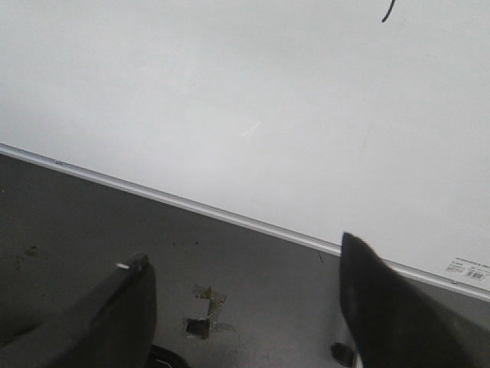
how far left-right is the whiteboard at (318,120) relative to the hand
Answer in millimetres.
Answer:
right 71 millimetres
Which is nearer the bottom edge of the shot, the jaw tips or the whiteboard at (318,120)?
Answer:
the jaw tips
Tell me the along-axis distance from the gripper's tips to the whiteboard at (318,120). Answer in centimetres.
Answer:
27.7 centimetres
